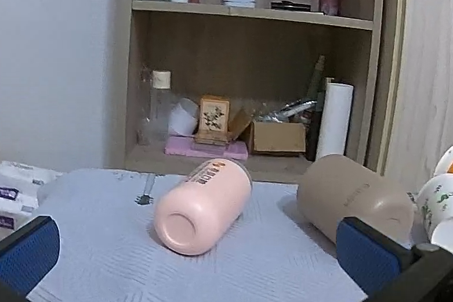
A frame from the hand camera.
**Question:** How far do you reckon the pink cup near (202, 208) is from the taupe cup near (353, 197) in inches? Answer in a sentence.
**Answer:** The distance of the pink cup near (202, 208) from the taupe cup near (353, 197) is about 5.1 in.

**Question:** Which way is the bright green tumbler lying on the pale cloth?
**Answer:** There is no bright green tumbler; the ones lying on the cloth are pink and taupe.

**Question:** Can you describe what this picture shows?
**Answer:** A pink tumbler and a taupe one lie on a pale cloth between two gripper fingers, with white patterned cups at the right and a wooden shelf of assorted items behind.

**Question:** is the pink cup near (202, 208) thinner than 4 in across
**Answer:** yes

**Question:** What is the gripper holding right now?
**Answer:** Nothing

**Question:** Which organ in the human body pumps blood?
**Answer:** The heart pumps blood around the body.

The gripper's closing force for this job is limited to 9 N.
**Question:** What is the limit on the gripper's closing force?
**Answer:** The closing force is limited to 9 N.

